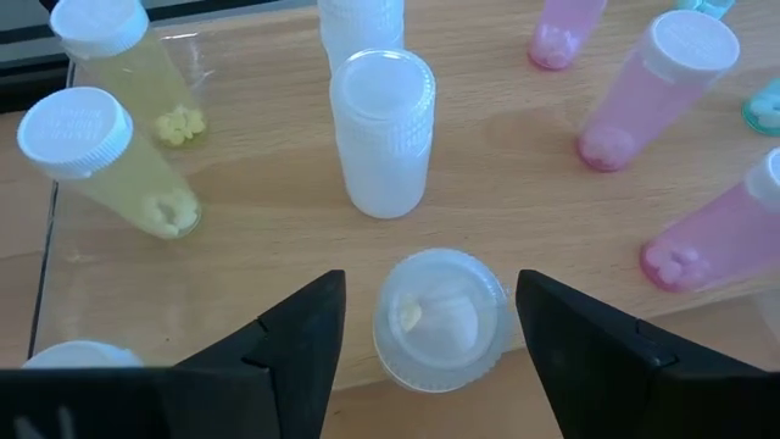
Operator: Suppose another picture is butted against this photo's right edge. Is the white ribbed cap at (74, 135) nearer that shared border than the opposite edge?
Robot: no
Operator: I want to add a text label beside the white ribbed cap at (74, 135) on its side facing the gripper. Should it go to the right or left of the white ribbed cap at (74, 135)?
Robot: right
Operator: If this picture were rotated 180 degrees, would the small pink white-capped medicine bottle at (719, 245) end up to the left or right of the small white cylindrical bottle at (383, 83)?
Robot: left
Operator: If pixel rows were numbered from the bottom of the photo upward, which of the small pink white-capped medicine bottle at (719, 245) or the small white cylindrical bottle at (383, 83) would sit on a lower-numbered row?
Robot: the small pink white-capped medicine bottle
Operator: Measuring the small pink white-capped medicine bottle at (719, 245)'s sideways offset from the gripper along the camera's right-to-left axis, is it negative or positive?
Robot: negative
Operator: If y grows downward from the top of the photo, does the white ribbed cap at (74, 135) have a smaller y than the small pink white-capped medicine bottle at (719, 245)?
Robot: yes
